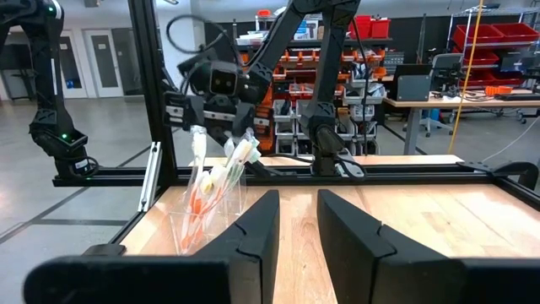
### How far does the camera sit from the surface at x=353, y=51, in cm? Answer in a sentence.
It's 209 centimeters away.

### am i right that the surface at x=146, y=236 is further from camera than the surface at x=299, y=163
no

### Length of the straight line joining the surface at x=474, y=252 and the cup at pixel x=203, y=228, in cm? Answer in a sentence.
The distance is about 40 centimeters.

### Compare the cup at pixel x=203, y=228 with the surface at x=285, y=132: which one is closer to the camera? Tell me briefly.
Looks like the cup at pixel x=203, y=228.

